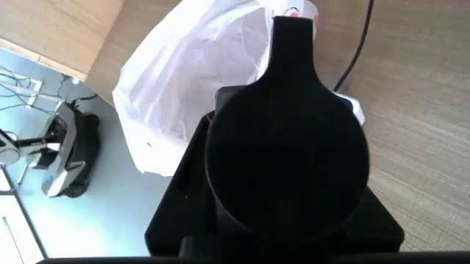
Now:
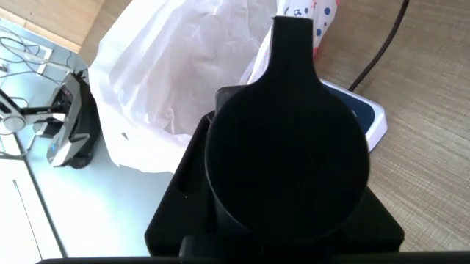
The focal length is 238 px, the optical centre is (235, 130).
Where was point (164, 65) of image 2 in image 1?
[175, 85]
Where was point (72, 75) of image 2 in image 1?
[65, 104]
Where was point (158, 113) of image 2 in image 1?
[170, 127]
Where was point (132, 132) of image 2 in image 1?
[154, 142]
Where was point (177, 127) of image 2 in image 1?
[188, 137]
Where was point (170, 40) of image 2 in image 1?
[179, 64]
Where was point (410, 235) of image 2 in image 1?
[392, 201]
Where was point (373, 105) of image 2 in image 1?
[351, 101]
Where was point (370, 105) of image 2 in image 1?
[349, 101]
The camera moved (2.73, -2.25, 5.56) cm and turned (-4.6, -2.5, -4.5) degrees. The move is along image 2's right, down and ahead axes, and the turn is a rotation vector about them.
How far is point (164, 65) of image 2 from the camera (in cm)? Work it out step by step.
Same point in image 1: (175, 85)
Lens distortion: small
With the camera's turn undone = (175, 85) rotated by (4.6, 2.5, 4.5) degrees = (189, 61)
Shift in x = 189 - 164 = 25 px
Pixels from centre = 189 - 235 = -46 px
Depth = (focal length × move right - pixels from centre × move ahead) / shift = (238 × 2.73 - (-46) × 5.56) / 25 = (649.74 - (-255.76)) / 25 = 905.5 / 25 = 36.2 cm
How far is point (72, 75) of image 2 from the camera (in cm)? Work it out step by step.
Same point in image 1: (65, 104)
Lens distortion: small
With the camera's turn undone = (65, 104) rotated by (4.6, 2.5, 4.5) degrees = (81, 73)
Shift in x = 81 - 72 = 9 px, too small to triangulate
Estimated depth ≈ 157.6 cm
